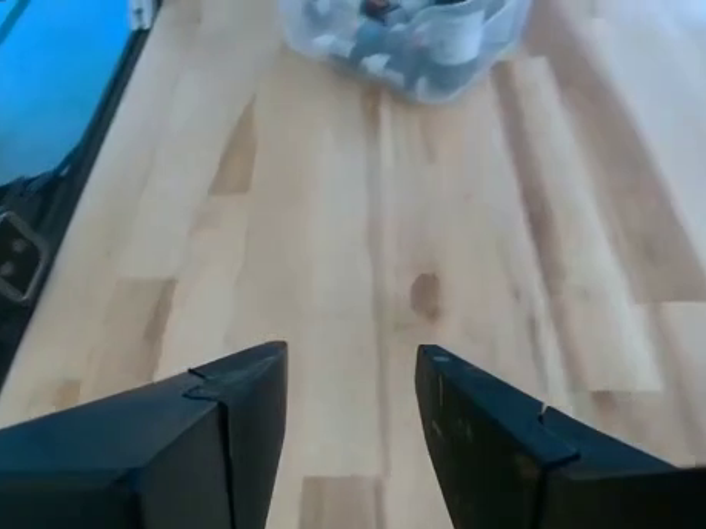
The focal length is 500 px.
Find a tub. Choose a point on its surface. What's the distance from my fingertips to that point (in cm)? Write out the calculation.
Where the fingertips would meet: at (359, 364), depth ≈ 10.9 cm
Tub: at (402, 37), depth ≈ 35.6 cm
Ahead = object depth − fingertip depth = 35.6 − 10.9 = 24.7 cm
Right of the fingertips ≈ 5.5 cm
Down from the fingertips ≈ -19.2 cm
Straight-line distance = √(ahead² + right² + down²) = √(24.7² + 5.5² + (-19.2)²) = 31.8 cm
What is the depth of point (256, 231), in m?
0.336
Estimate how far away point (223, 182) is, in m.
0.367
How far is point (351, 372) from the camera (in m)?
0.270
